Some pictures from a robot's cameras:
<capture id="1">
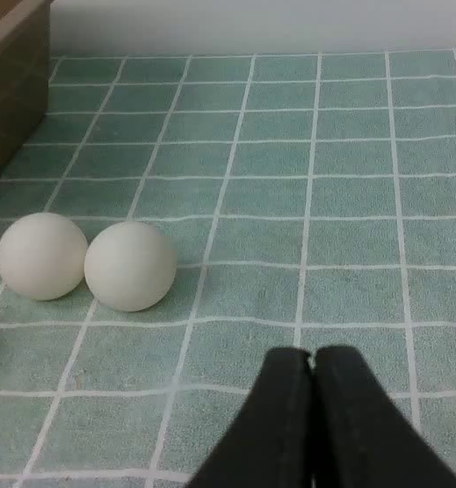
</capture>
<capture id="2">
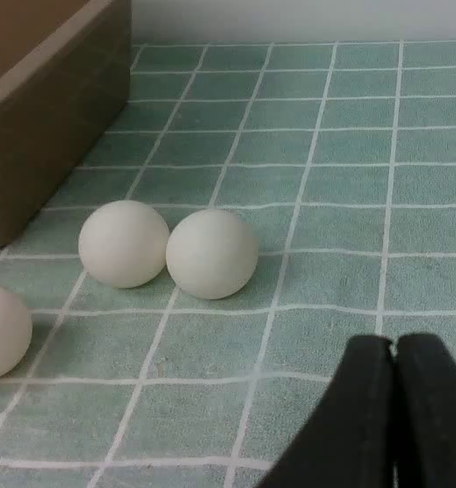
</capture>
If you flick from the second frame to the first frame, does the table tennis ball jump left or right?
Left.

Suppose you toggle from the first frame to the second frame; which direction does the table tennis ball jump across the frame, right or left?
Right.

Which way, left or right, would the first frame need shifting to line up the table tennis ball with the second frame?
Right.

